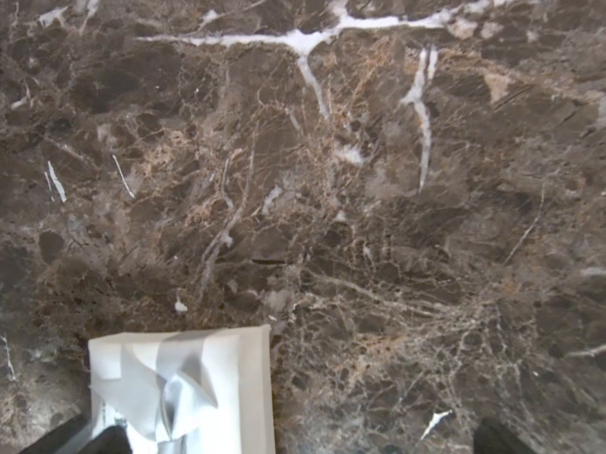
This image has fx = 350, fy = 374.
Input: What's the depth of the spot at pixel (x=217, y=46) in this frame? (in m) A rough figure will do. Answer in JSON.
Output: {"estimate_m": 0.21}
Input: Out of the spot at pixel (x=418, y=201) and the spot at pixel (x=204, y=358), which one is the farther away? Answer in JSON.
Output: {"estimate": "spot at pixel (x=418, y=201)"}
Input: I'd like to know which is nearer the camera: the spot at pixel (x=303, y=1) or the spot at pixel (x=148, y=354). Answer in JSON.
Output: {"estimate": "spot at pixel (x=148, y=354)"}
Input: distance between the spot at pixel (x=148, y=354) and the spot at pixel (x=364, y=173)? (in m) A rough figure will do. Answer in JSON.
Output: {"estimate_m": 0.13}
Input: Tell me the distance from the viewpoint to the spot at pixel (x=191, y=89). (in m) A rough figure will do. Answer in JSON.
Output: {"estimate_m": 0.20}
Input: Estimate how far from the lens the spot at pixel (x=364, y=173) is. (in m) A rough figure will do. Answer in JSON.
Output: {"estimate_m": 0.18}
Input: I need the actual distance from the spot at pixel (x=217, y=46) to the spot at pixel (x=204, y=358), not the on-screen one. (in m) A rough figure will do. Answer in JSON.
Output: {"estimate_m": 0.16}
